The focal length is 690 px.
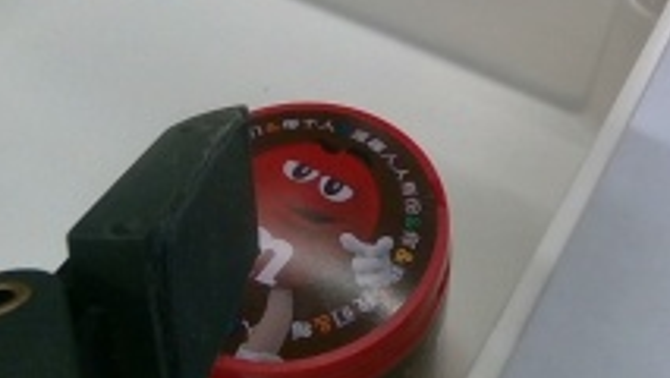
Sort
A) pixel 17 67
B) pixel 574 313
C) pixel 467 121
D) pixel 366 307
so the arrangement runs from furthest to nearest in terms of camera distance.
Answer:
pixel 17 67, pixel 467 121, pixel 574 313, pixel 366 307

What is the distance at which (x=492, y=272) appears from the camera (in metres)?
0.207

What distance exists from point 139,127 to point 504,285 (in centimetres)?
14.5

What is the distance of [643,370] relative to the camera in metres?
0.189

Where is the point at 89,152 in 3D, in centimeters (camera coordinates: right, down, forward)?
(-8.6, -1.4, 25.9)

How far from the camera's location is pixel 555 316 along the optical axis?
202 millimetres

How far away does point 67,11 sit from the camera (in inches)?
12.05

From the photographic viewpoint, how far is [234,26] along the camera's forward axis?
0.290 meters

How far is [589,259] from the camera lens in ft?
0.690

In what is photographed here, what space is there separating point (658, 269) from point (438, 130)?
8.8 cm

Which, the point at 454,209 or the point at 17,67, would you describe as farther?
the point at 17,67

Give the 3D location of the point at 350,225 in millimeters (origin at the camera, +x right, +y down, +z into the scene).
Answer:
(4, 7, 136)

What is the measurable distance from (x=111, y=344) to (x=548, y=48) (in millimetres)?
202

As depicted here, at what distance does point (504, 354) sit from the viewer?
0.376 feet

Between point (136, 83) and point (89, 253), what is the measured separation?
0.721ft

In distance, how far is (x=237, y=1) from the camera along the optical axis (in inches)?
11.82

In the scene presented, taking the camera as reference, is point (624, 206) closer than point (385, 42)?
Yes

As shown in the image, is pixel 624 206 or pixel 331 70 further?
pixel 331 70

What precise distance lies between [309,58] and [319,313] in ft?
0.539

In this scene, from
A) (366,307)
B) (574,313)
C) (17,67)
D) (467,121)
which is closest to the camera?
(366,307)

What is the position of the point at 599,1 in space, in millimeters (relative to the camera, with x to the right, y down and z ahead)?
(87, -61, 212)

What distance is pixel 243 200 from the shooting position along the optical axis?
9.7cm

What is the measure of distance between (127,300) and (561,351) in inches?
6.16
